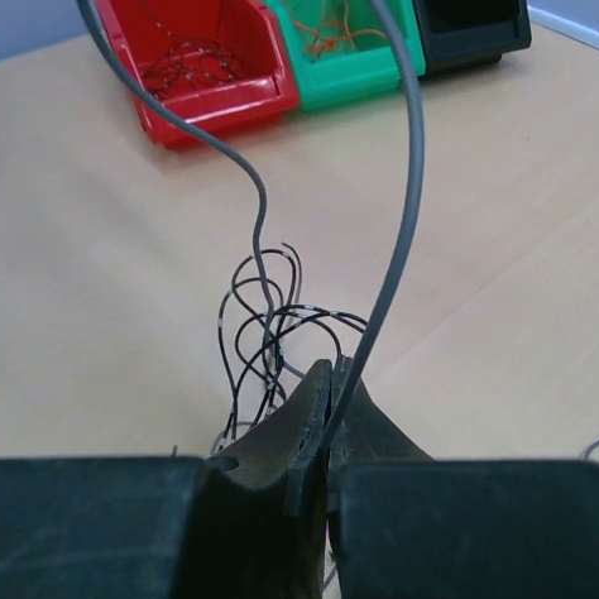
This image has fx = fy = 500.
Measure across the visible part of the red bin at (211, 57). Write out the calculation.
Actual size ≈ 12.0 cm
Edge pixels: (127, 67), (291, 67)
Size in pixels = 291 − 127 = 164 px
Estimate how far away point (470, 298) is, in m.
0.315
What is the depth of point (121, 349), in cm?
28.6
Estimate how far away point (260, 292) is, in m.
0.314
